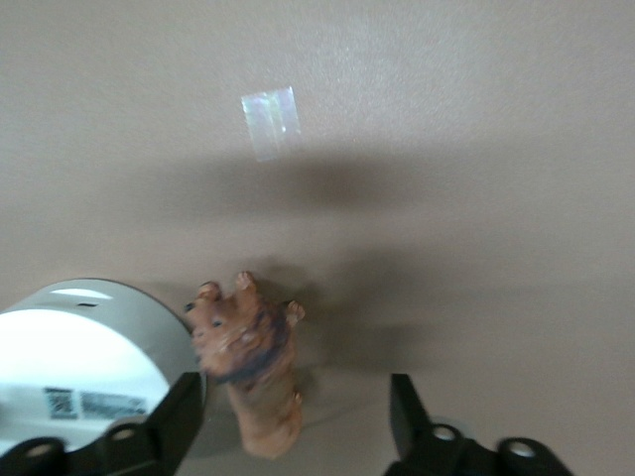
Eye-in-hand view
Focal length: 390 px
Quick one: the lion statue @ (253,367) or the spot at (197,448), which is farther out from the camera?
spot at (197,448)
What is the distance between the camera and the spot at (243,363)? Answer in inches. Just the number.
5.4
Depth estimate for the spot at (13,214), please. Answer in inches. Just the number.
7.8
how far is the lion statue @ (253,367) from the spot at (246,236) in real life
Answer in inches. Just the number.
3.0
